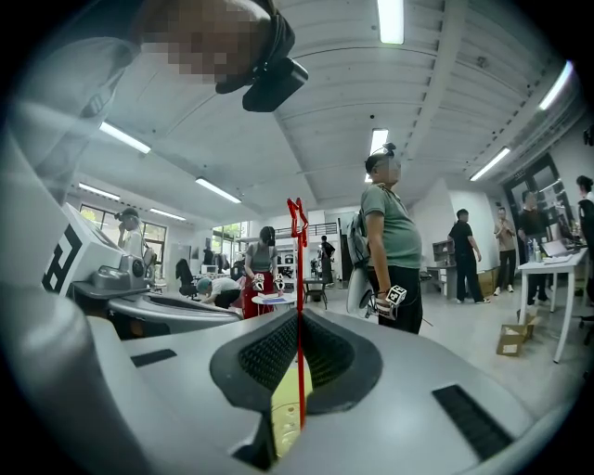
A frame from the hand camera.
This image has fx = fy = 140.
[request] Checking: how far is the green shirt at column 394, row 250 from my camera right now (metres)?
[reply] Approximately 0.75 m
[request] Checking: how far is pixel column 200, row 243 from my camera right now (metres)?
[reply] Approximately 5.74 m
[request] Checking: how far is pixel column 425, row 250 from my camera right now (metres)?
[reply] Approximately 3.51 m
